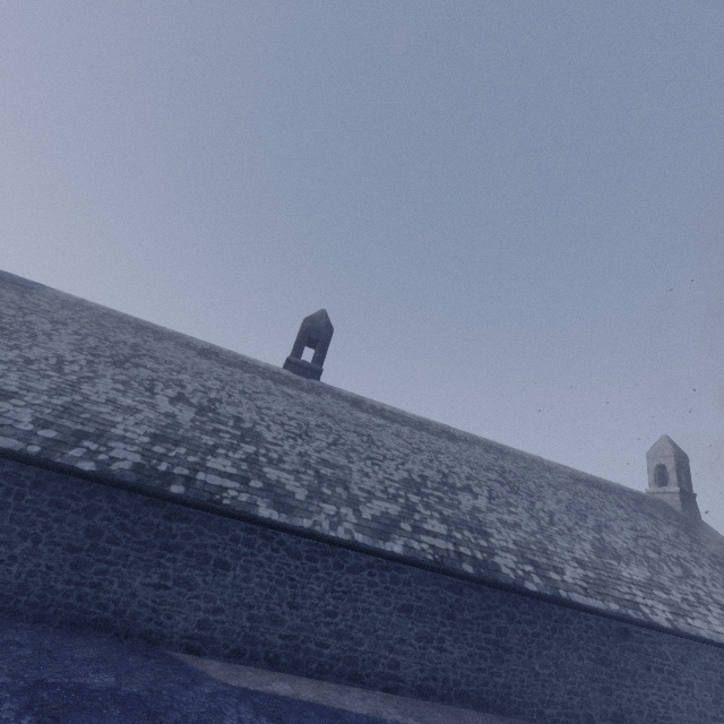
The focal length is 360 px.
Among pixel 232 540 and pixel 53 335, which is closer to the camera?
pixel 232 540

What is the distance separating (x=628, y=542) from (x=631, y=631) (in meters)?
5.01

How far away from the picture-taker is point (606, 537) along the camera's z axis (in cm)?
1452

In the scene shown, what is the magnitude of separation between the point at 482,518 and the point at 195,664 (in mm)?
9087

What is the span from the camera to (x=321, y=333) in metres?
18.5

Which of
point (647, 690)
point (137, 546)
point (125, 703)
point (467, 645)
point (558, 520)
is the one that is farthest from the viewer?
point (558, 520)

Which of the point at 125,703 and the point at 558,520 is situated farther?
the point at 558,520

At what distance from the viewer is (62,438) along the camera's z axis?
869 centimetres

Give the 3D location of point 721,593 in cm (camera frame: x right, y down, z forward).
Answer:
(1399, 901, 1410)

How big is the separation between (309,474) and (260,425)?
2.64 m

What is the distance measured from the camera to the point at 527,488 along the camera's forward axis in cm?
1593

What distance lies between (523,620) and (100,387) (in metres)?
13.9

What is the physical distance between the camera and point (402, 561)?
9.44 metres

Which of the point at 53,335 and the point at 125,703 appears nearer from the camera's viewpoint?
the point at 125,703

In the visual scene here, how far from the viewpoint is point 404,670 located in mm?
8766

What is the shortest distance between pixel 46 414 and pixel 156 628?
229 inches

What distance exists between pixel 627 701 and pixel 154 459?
47.5 feet

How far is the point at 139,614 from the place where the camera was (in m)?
7.69

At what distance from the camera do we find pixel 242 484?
9.58 meters

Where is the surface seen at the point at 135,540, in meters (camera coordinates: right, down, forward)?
(-5.08, 3.99, 8.10)

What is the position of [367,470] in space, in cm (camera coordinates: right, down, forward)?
(18, 374, 1254)

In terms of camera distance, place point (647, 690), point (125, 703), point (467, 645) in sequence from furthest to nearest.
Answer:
point (647, 690) → point (467, 645) → point (125, 703)

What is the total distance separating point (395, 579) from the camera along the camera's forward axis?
941 centimetres
